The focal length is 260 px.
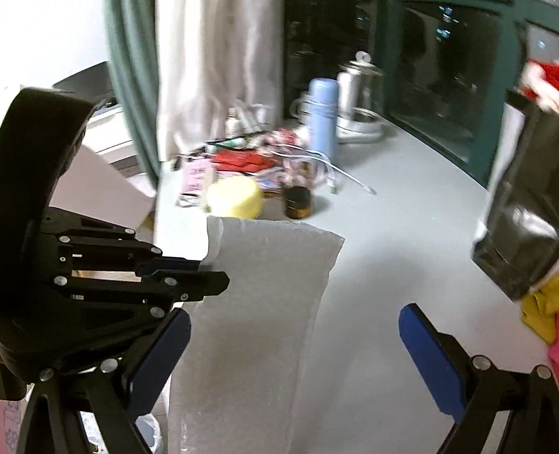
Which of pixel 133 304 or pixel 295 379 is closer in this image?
pixel 133 304

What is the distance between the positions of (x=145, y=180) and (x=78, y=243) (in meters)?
0.868

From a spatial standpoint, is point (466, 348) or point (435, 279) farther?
point (435, 279)

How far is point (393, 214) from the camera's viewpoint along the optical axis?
0.462 meters

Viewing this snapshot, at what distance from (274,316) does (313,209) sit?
11.92 inches

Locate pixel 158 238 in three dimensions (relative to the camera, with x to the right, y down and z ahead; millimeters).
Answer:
(-216, 19, 425)

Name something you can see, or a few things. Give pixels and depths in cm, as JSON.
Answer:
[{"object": "white table", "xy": [381, 222], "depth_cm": 44.5}, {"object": "sheet", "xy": [254, 340], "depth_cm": 18.6}]

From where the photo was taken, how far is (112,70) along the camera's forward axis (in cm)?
53.5

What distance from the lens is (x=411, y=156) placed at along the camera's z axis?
65.3 cm

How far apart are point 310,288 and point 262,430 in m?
0.141

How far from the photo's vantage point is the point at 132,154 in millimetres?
827

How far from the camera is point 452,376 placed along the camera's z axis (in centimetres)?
5.9

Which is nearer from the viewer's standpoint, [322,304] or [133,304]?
[133,304]

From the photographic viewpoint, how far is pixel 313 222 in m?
0.448

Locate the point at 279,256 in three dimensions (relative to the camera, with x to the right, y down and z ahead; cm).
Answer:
(0.0, 2.2, 19.3)

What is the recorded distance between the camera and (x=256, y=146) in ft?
1.988

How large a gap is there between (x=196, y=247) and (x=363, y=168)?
418 millimetres

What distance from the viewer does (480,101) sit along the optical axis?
1.615ft
